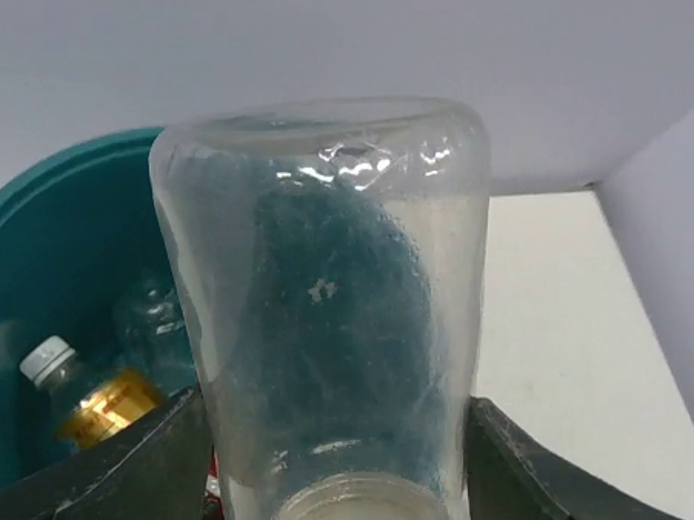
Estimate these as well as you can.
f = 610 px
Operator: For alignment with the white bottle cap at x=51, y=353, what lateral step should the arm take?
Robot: Left 7.0 inches.
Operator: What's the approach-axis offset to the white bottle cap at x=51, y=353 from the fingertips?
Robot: Approximately 5.2 inches.
